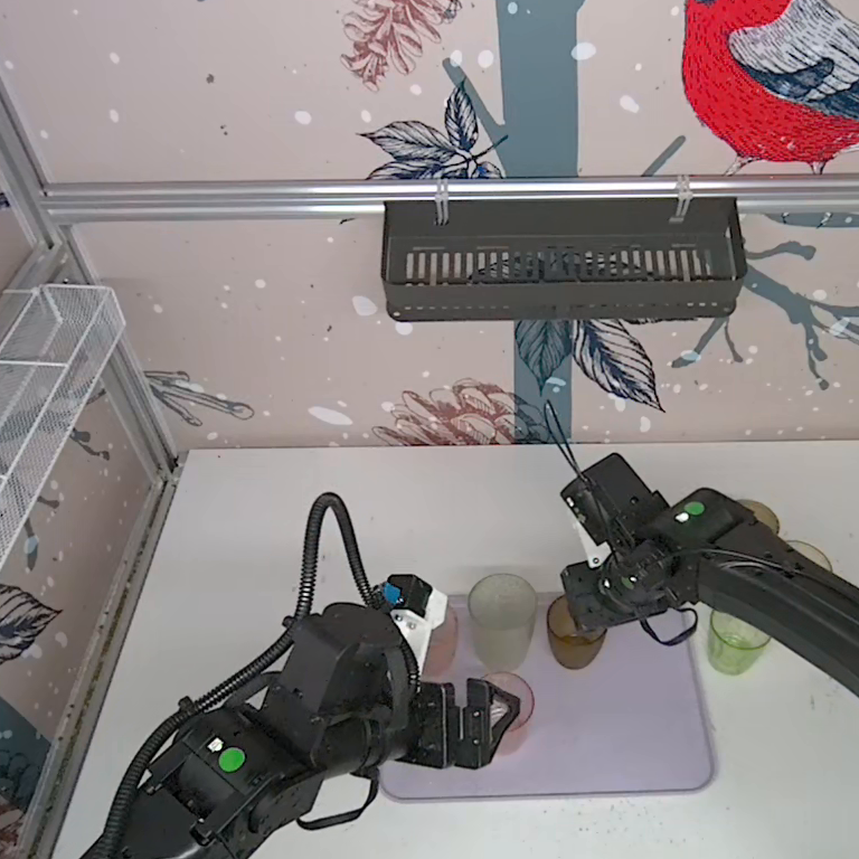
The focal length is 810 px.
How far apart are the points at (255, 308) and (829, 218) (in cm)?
73.9
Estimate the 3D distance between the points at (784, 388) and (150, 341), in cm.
90.1
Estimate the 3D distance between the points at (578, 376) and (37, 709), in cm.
81.8
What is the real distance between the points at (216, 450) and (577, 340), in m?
0.572
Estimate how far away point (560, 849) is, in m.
0.858
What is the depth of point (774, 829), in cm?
86.6
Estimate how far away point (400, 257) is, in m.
0.950
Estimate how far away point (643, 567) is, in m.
0.635
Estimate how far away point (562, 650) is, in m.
0.979
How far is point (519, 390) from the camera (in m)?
1.190
